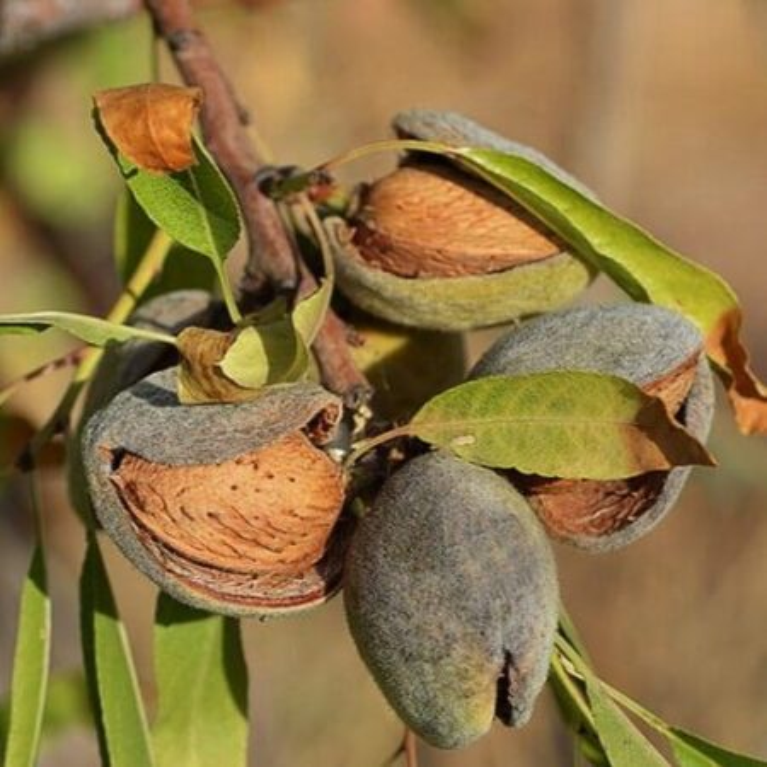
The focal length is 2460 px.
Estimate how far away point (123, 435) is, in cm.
28.5
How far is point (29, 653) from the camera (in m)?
0.329
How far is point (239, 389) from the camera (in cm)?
28.4
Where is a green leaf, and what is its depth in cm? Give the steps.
Position in the image: (558, 425)
Endpoints: (418, 415), (704, 449)
Size in pixels = √((704 - 418)² + (449 - 415)²) = 288 px
True size ≈ 3.3 cm
Depth = focal length × true size / size in pixels = 2460 × 3.3 / 288 = 28.2 cm
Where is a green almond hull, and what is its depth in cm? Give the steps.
Position in the image: (461, 290)
Endpoints: (341, 290), (580, 290)
Size in pixels = 580 - 341 = 239 px
True size ≈ 3.1 cm
Depth = focal length × true size / size in pixels = 2460 × 3.1 / 239 = 31.9 cm
